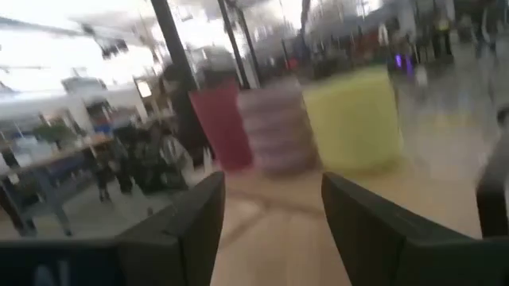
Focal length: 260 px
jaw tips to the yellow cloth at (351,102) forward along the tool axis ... 14cm
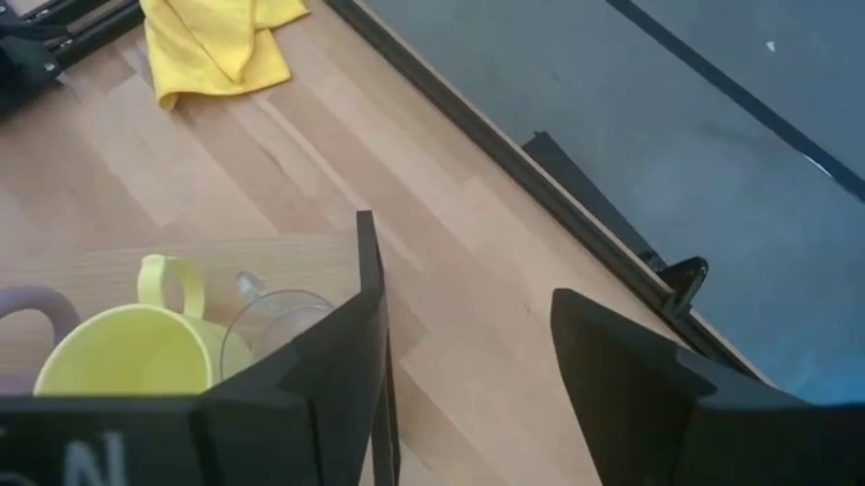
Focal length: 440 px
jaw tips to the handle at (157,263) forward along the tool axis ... 14cm
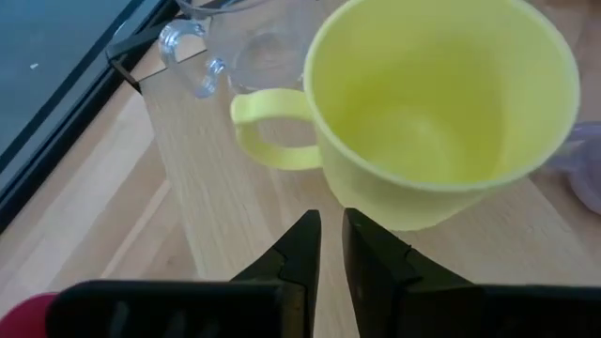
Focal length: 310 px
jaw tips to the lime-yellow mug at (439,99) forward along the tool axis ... 6cm
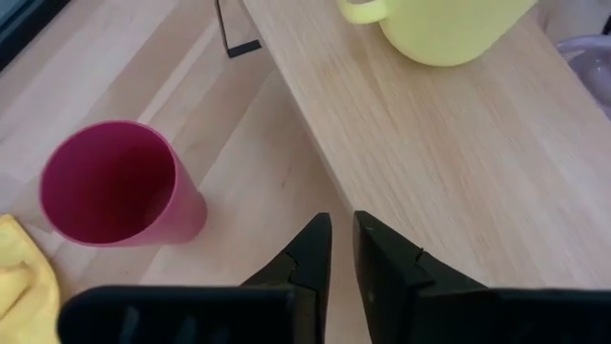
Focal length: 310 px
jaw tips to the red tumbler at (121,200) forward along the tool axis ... 13cm
